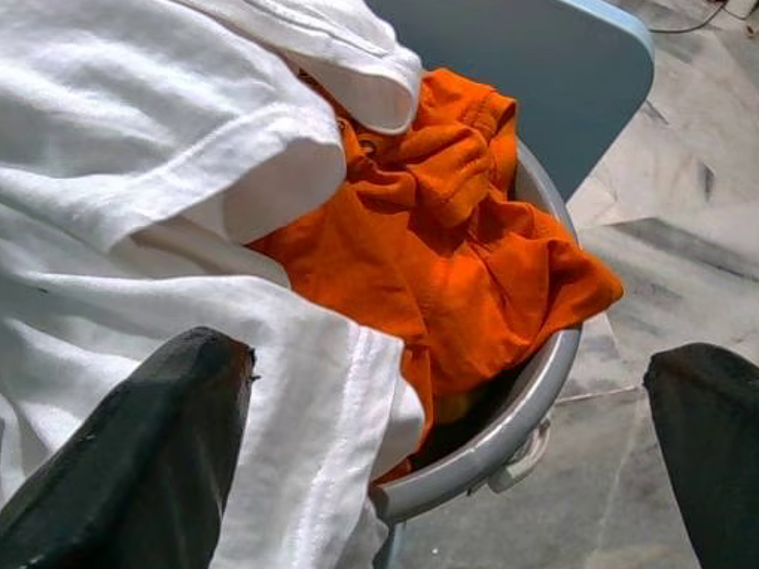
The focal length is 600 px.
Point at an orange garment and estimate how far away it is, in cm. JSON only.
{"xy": [421, 249], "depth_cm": 31.0}
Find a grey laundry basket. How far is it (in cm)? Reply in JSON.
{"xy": [404, 498], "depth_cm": 24.1}
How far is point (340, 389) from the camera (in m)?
0.21
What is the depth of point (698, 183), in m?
1.26
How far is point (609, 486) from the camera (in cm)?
88.8
